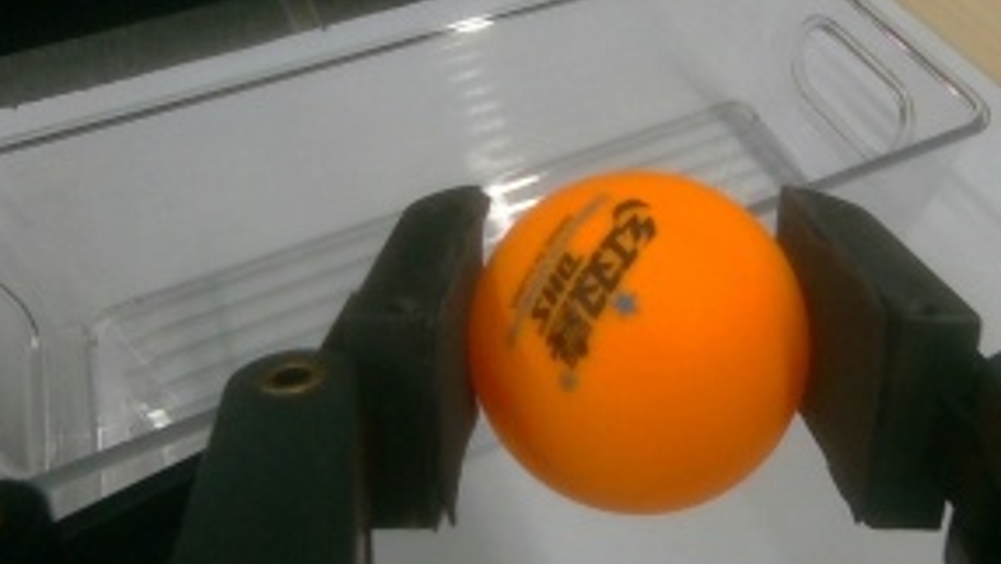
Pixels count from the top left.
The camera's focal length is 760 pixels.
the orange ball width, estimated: 3.5 cm
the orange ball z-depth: 7.4 cm
